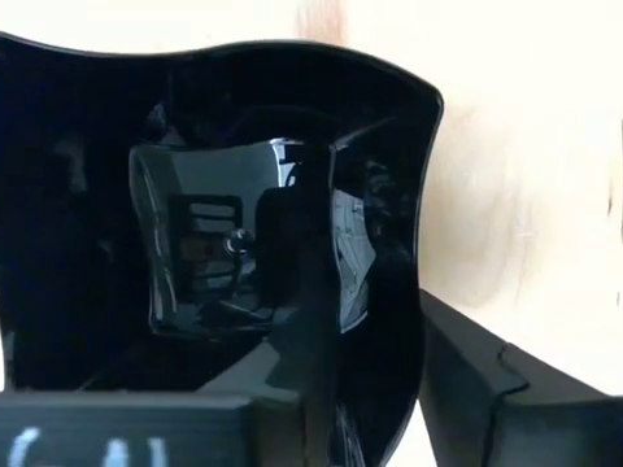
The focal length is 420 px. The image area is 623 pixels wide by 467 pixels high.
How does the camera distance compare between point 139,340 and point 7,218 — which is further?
point 139,340

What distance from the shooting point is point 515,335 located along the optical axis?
120mm

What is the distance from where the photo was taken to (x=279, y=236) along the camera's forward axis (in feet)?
0.371

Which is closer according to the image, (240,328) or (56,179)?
(56,179)

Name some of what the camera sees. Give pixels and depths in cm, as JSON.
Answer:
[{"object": "wavy-rimmed square black dish", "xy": [75, 234], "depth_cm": 10.3}]

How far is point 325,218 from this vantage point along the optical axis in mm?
110

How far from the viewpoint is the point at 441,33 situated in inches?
4.09

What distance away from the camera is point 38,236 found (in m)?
0.096

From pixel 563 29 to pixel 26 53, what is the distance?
122 millimetres

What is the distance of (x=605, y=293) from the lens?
0.381 feet

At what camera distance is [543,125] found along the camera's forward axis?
4.23 inches

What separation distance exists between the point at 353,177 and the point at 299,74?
0.028m

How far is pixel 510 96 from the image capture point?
0.349 ft

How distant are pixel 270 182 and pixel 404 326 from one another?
0.049 metres

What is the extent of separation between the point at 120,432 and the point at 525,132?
111mm

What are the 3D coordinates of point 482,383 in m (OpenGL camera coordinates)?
(0.026, -0.023, -0.061)

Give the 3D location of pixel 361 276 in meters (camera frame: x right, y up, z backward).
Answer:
(0.013, -0.011, -0.108)
